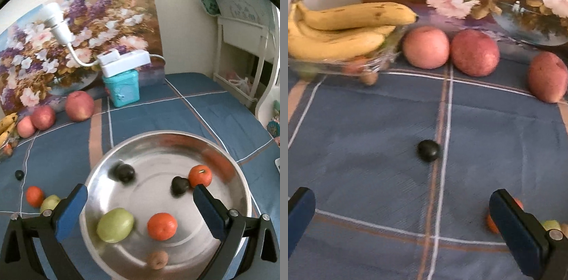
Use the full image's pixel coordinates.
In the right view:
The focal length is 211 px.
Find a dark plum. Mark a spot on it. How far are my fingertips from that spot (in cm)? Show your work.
Where the fingertips would meet: pixel (399, 181), depth: about 13.1 cm
Dark plum: pixel (429, 150), depth: about 22.9 cm
Ahead = object depth - fingertip depth = 22.9 - 13.1 = 9.8 cm
Right of the fingertips: about 3.2 cm
Down from the fingertips: about -0.9 cm
Total distance = sqrt(ahead^2 + right^2 + down^2) = sqrt(9.8^2 + 3.2^2 + (-0.9)^2) = 10.3 cm
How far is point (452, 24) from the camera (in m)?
0.32
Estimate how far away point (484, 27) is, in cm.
31.2
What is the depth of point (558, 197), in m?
0.20
